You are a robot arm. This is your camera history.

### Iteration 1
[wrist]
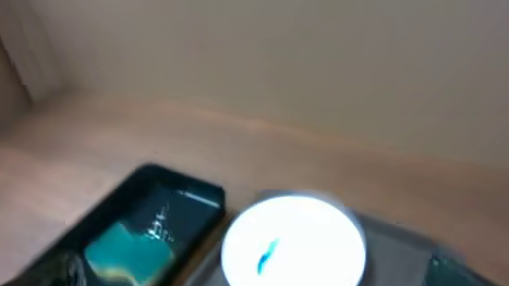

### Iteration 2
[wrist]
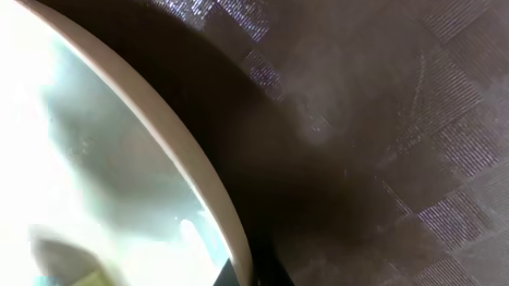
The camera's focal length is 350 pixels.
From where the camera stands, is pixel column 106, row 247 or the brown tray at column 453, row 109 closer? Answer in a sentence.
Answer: Measured from the camera, the closer of pixel column 106, row 247 and the brown tray at column 453, row 109 is the brown tray at column 453, row 109.
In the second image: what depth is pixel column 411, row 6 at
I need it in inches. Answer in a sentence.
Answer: The camera is separated from pixel column 411, row 6 by 2.5in.
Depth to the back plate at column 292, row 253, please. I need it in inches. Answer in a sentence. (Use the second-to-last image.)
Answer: The distance from the camera to the back plate at column 292, row 253 is 18.8in.
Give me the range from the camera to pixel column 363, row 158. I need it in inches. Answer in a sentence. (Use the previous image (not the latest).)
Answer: The depth of pixel column 363, row 158 is 24.2in.
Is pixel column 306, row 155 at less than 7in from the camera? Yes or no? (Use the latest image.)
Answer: yes
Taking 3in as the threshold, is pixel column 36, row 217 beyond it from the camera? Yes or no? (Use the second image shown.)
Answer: yes
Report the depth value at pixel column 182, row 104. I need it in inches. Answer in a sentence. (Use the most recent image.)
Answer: Measured from the camera, pixel column 182, row 104 is 3.5in away.
